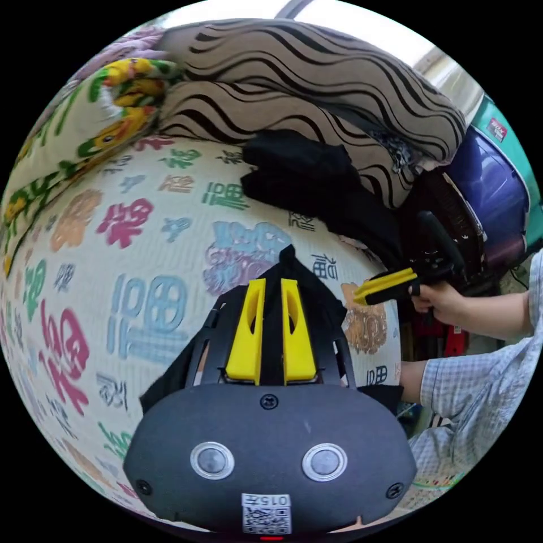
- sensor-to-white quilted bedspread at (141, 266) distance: 23.2 cm
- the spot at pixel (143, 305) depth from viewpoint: 21.4 cm
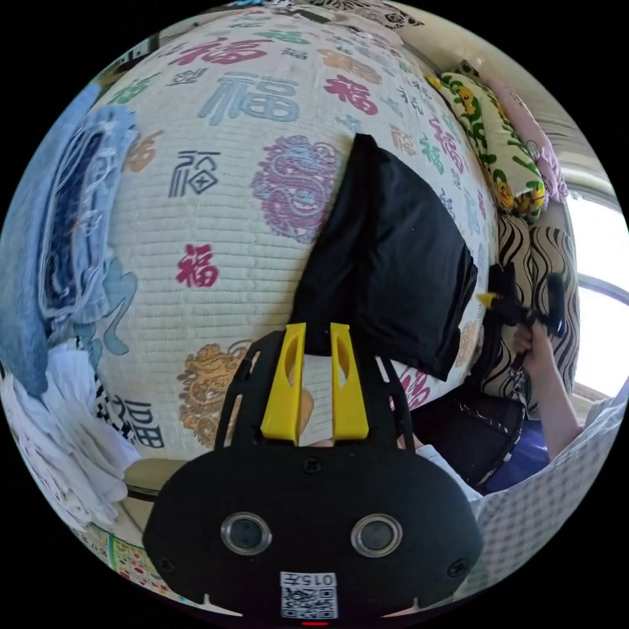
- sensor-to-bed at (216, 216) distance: 18.6 cm
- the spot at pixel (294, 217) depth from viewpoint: 22.8 cm
